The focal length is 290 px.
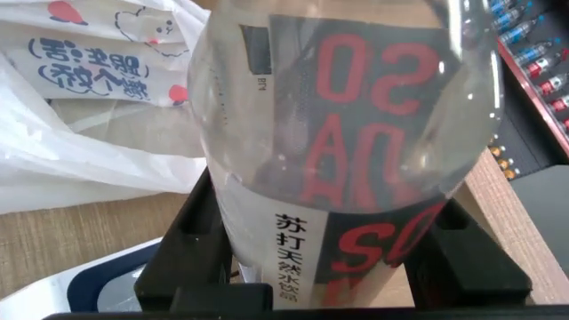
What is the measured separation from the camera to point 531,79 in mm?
1297

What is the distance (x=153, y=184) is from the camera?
0.182 metres

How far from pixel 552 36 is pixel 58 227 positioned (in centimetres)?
181.1

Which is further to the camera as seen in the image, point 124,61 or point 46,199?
point 124,61

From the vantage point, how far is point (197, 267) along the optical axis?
7.0 centimetres

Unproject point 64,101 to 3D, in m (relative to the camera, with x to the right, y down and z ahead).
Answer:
(-0.185, -0.047, 0.244)

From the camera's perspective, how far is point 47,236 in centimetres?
19.0

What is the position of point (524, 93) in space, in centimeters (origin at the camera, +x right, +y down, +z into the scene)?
(113.4, -29.7, 133.3)

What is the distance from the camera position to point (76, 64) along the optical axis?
0.257 m

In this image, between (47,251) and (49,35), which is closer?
(47,251)

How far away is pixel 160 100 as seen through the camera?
30.7cm

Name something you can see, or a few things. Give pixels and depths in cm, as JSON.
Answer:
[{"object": "bag", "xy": [80, 106], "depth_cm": 25.0}]

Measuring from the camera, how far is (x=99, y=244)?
0.209 m

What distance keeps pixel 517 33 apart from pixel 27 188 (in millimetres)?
1781

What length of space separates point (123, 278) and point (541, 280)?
0.926 ft

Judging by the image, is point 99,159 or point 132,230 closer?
point 99,159

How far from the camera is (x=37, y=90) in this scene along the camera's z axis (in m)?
0.231

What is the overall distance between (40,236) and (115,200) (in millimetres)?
54
